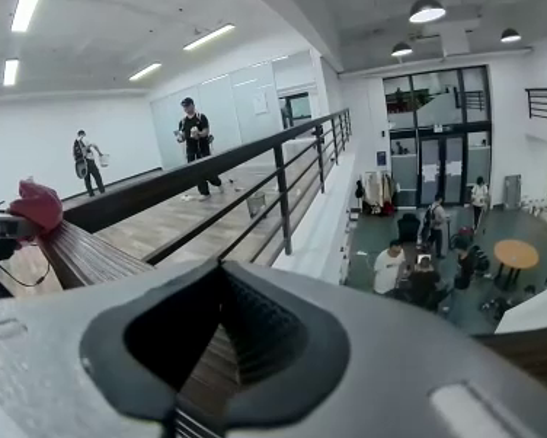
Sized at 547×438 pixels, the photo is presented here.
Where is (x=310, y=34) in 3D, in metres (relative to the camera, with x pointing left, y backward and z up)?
(-0.611, -2.218, 2.301)

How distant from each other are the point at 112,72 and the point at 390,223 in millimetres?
9359

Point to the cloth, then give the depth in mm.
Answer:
(37, 205), 218 mm

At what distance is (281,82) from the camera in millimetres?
5770

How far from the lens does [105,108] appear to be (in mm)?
4308

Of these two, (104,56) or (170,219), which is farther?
(104,56)

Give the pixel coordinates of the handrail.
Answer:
[92, 258]

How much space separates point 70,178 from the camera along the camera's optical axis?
402.5 centimetres

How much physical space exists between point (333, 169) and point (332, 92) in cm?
230.9

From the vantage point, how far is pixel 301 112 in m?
7.167

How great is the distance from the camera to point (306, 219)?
215.9 cm

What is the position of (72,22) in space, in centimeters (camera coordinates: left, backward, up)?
(340.8, -172.1, 322.8)

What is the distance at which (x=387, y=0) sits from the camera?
10.455ft

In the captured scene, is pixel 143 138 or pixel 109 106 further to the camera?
pixel 143 138

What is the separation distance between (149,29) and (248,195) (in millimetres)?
4857

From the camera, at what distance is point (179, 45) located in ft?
13.499

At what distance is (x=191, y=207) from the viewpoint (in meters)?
3.114

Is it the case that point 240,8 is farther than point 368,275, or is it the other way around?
point 368,275

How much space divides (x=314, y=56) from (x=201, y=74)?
9.533 ft
